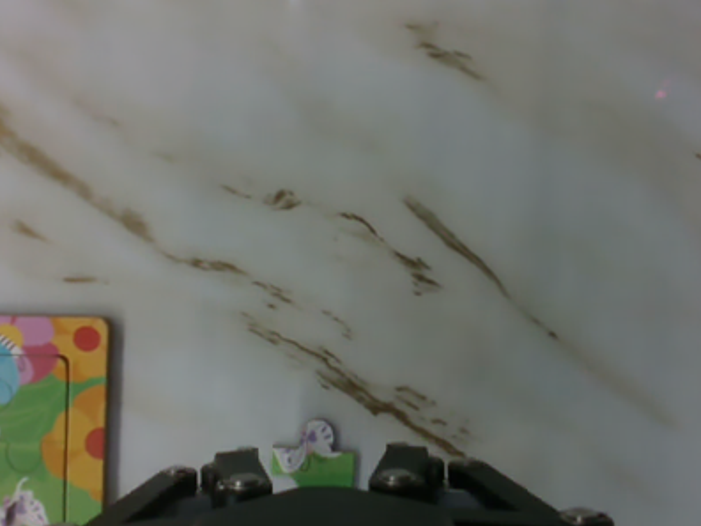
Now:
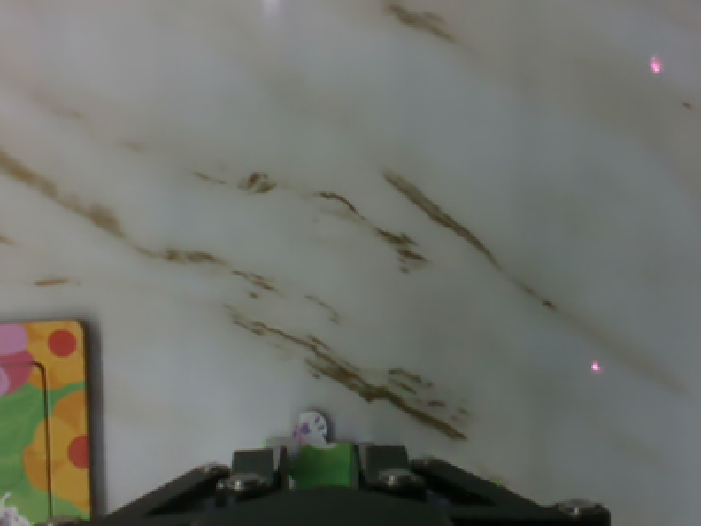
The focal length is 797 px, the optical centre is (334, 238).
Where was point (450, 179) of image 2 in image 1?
[467, 209]
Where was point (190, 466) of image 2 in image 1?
[199, 464]
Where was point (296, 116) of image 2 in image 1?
[325, 138]
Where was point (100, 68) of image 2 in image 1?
[140, 78]
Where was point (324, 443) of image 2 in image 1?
[330, 452]
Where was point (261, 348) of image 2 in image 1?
[275, 356]
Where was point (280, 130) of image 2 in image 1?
[308, 150]
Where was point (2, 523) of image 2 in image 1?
[17, 505]
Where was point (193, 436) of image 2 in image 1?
[205, 436]
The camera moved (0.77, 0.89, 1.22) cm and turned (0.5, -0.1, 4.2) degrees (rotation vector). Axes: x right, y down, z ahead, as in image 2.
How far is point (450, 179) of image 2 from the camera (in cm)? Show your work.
Same point in image 1: (467, 209)
Lens distortion: small
Without the rotation = (467, 209) rotated by (-0.5, 0.1, -4.2) degrees = (466, 206)
Disparity in y = 206 - 179 = 27 px
Pixels from centre = 206 - 238 = -32 px
Depth = (focal length * move down - pixels from centre * move ahead) / disparity = (797 * 0.89 - (-32) * 1.22) / 27 = (709.33 - (-39.04)) / 27 = 748.37 / 27 = 27.7 cm
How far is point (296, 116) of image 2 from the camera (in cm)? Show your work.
Same point in image 1: (325, 138)
Lens distortion: small
Without the rotation = (325, 138) rotated by (-0.5, 0.1, -4.2) degrees = (319, 146)
Disparity in y = 146 - 116 = 30 px
Pixels from centre = 146 - 238 = -92 px
Depth = (focal length * move down - pixels from centre * move ahead) / disparity = (797 * 0.89 - (-92) * 1.22) / 30 = (709.33 - (-112.24)) / 30 = 821.57 / 30 = 27.4 cm
